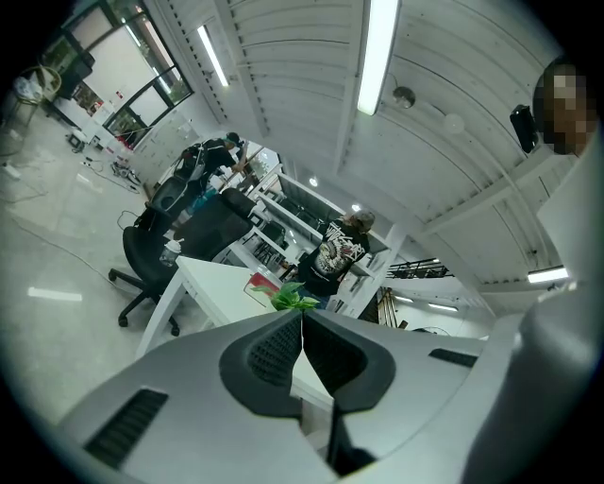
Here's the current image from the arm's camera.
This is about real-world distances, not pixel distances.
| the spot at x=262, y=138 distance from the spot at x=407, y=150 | 11.0 feet |
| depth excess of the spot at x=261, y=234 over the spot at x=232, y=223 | 2.6 feet |
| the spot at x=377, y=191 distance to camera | 8.4 feet |
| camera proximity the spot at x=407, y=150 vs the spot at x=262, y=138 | the spot at x=407, y=150 |
